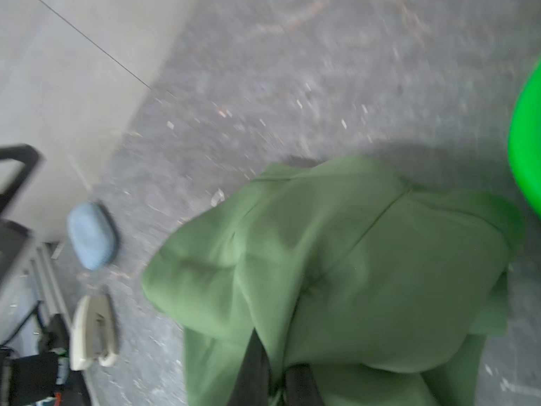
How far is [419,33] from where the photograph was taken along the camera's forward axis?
0.259m

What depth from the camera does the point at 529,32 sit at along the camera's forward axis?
20.8cm

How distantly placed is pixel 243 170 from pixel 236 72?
0.174 m

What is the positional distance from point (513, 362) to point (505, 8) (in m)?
0.294

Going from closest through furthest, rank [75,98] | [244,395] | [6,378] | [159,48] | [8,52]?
[244,395]
[6,378]
[8,52]
[75,98]
[159,48]

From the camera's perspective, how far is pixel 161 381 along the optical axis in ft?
1.004

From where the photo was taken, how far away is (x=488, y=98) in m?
0.210

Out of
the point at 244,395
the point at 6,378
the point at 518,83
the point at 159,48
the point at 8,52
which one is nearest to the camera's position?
the point at 244,395

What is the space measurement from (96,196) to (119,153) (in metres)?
0.098

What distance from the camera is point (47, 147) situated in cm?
51.8

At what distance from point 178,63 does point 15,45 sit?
271 millimetres

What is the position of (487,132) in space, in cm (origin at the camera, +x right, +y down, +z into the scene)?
(19.4, -5.9, 20.4)

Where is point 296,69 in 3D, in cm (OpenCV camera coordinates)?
(3.7, -17.6, 33.3)

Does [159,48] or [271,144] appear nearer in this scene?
[271,144]

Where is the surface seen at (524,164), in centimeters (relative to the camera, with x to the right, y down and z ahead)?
(13.1, -1.8, 11.8)

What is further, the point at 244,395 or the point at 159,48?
the point at 159,48

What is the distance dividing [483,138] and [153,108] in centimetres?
53.5

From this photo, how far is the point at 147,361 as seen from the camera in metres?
0.326

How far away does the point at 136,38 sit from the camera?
55.0 cm

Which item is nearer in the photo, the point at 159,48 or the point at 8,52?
the point at 8,52

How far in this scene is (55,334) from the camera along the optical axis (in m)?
0.436

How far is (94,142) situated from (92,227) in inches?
9.59

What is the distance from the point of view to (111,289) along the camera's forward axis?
1.330 ft
